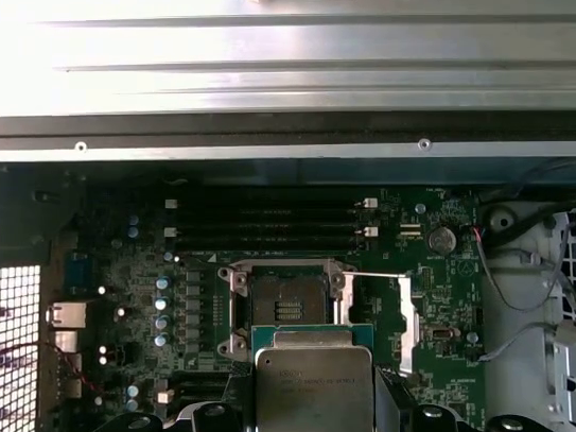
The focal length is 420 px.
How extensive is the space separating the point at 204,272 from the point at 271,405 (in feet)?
0.58

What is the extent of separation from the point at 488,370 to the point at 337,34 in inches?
11.39

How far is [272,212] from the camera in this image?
0.31m

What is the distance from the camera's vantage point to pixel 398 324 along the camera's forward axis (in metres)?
0.31

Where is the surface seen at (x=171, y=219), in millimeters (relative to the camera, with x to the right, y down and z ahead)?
(-84, 2, 301)

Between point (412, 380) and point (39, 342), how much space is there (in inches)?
10.18

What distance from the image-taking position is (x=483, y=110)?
0.538ft

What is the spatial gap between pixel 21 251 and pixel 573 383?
326mm

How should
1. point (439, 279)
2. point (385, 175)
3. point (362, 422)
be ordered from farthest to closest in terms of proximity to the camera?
point (439, 279)
point (385, 175)
point (362, 422)

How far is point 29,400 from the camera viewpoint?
10.63 inches

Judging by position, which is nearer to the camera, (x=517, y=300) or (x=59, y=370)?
(x=59, y=370)

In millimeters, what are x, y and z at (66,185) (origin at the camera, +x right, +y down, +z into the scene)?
(-136, -19, 256)

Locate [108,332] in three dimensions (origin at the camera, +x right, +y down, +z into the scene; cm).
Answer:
(-13.2, 8.6, 30.9)

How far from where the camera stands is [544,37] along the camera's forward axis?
0.33m

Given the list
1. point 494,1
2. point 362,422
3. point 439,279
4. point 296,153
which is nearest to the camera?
point 362,422

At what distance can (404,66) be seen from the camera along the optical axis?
335 mm

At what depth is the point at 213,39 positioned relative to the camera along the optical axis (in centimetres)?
34.1

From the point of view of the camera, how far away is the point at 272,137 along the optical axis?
0.17 metres

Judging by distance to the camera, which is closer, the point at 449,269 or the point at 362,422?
the point at 362,422

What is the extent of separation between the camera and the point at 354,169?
0.851 feet

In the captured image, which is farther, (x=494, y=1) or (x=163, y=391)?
(x=494, y=1)

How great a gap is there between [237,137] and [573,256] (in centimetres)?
26.7

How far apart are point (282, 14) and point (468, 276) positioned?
0.831ft
